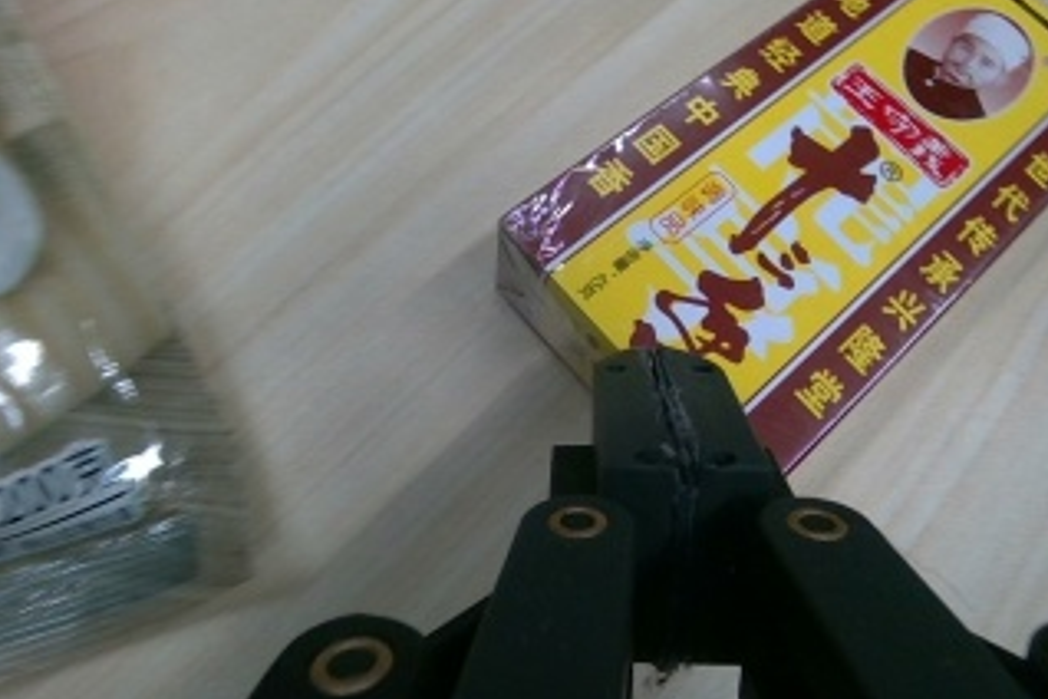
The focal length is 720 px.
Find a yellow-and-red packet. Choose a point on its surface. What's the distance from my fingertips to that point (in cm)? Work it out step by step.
Where the fingertips would meet: at (651, 410), depth ≈ 11.4 cm
Yellow-and-red packet: at (766, 235), depth ≈ 12.3 cm
Forward = object depth - fingertip depth = 12.3 - 11.4 = 0.9 cm
Right of the fingertips ≈ 2.1 cm
Down from the fingertips ≈ -2.9 cm
Distance = sqrt(forward^2 + right^2 + down^2) = sqrt(0.9^2 + 2.1^2 + (-2.9)^2) = 3.7 cm
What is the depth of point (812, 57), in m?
0.135
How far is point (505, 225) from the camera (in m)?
0.117
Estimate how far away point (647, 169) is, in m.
0.123
